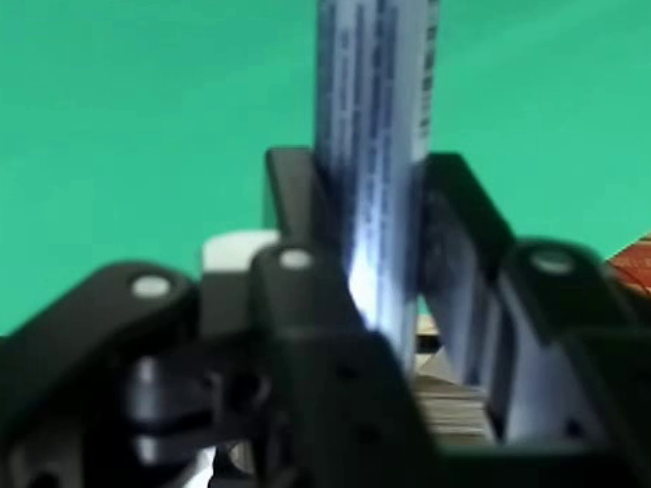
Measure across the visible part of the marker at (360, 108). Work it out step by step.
True size ≈ 1.7 cm
Endpoints: (315, 105), (429, 113)
Size in the image = √((429 − 315)² + (113 − 105)²) = 114 px
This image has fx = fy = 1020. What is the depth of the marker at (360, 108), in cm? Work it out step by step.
Distance from the camera = focal length × true size ÷ size in the image = 1020 × 1.7 ÷ 114 = 15.2 cm
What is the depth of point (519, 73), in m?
0.466
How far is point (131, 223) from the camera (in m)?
0.583
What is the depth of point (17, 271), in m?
0.641
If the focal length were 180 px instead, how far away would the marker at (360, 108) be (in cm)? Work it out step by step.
Distance from the camera = focal length × true size ÷ size in the image = 180 × 1.7 ÷ 114 = 2.7 cm
